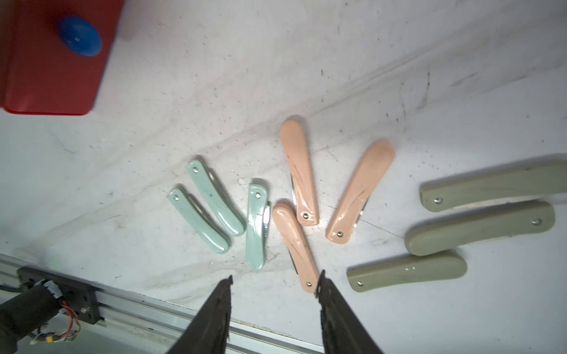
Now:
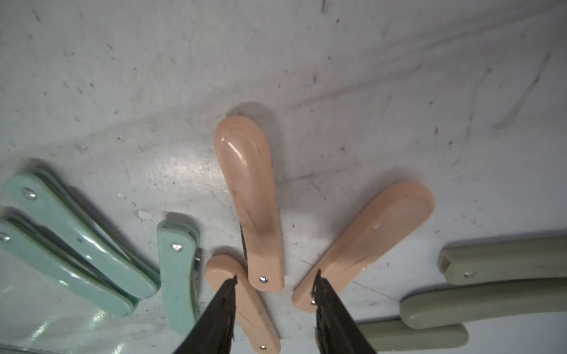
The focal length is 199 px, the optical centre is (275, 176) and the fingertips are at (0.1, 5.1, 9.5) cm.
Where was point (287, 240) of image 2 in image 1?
[319, 190]
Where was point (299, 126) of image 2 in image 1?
[317, 123]
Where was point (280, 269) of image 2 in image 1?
[315, 208]
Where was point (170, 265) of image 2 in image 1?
[253, 208]
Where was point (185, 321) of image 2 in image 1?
[258, 258]
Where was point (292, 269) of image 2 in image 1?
[323, 213]
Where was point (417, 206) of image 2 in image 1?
[384, 153]
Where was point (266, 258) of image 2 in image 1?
[306, 201]
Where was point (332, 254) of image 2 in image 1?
[345, 194]
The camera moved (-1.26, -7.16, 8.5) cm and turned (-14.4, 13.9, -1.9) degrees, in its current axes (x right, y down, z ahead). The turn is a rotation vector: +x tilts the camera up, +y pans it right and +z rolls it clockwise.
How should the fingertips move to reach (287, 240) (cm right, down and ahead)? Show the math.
Same point in image 1: (319, 190)
Lens distortion: small
Corrected for the turn = (319, 190) rotated by (14.4, -13.9, 1.9) degrees = (270, 140)
Parallax in y = 140 - 240 = -100 px
Pixels from centre = 140 - 176 = -36 px
Depth = (focal length * move down - pixels from centre * move ahead) / parallax = (199 * (-7.16) - (-36) * 8.5) / (-100) = (-1424.84 - (-306)) / (-100) = -1118.84 / (-100) = 11.2 cm
Right of the camera ~ 0.7 cm
Down from the camera ~ 3.3 cm
From the fingertips = (right, down, depth) - fingertips = (0.7, 3.3, 11.2) - (0.1, 5.1, 9.5) = (0.6, -1.8, 1.7) cm
Is that point where the fingertips would close? no
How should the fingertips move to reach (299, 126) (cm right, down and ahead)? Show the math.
Same point in image 1: (317, 123)
Lens distortion: small
Corrected for the turn = (317, 123) rotated by (14.4, -13.9, 1.9) degrees = (272, 67)
Parallax in y = 67 - 126 = -59 px
Pixels from centre = 67 - 176 = -109 px
Depth = (focal length * move down - pixels from centre * move ahead) / parallax = (199 * (-7.16) - (-109) * 8.5) / (-59) = (-1424.84 - (-926.5)) / (-59) = -498.34 / (-59) = 8.4 cm
Right of the camera = (x - centre x) * depth / focal length = (299 - 275) * 8.4 / 199 = 1.0 cm
Down from the camera = (y - centre y) * depth / focal length = (126 - 176) * 8.4 / 199 = -2.1 cm
From the fingertips = (right, down, depth) - fingertips = (1.0, -2.1, 8.4) - (0.1, 5.1, 9.5) = (0.9, -7.2, -1.1) cm
Is that point where the fingertips would close? no
